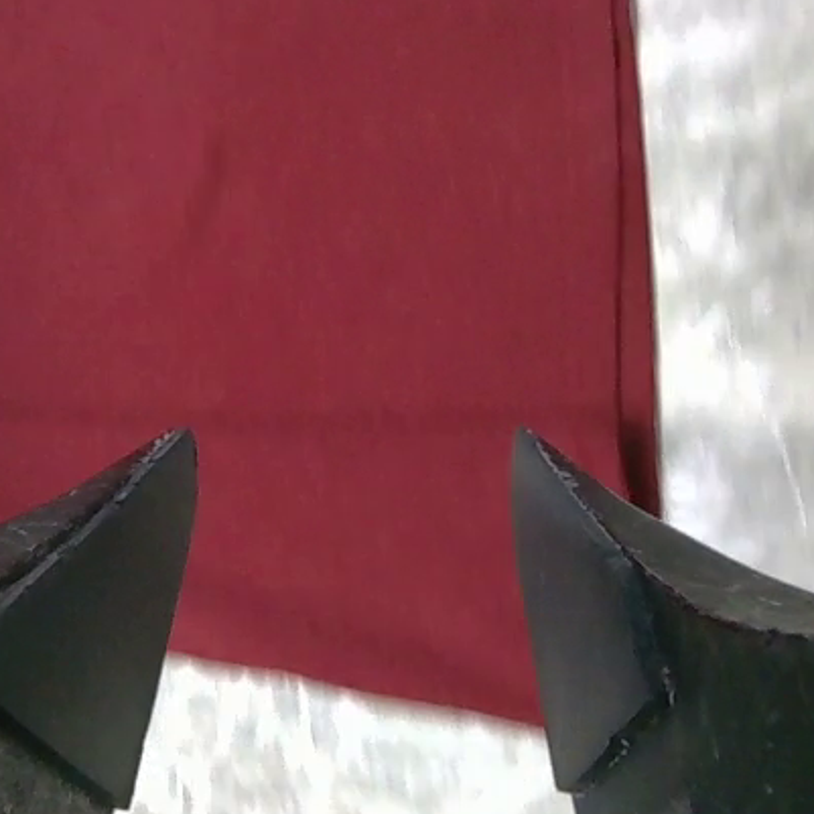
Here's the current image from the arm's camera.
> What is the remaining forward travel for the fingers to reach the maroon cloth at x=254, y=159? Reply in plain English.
Looking down the gripper's axis, the fingertips are behind the maroon cloth by 191 mm.
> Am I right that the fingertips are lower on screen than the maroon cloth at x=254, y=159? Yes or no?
Yes.
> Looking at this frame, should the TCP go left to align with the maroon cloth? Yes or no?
Yes
